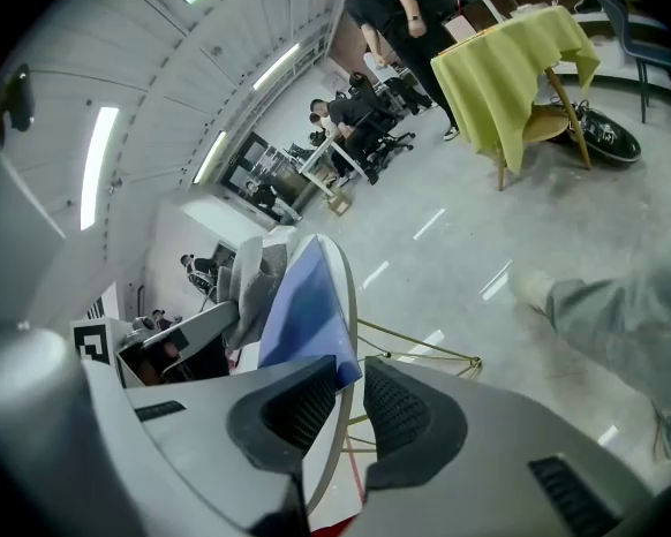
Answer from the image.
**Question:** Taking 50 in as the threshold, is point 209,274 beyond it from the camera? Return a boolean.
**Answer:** True

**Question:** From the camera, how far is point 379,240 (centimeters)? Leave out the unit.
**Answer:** 131.0

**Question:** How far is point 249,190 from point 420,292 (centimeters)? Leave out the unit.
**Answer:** 519.4

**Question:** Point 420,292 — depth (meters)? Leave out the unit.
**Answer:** 0.824

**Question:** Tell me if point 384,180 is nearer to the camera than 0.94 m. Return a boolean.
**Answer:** False

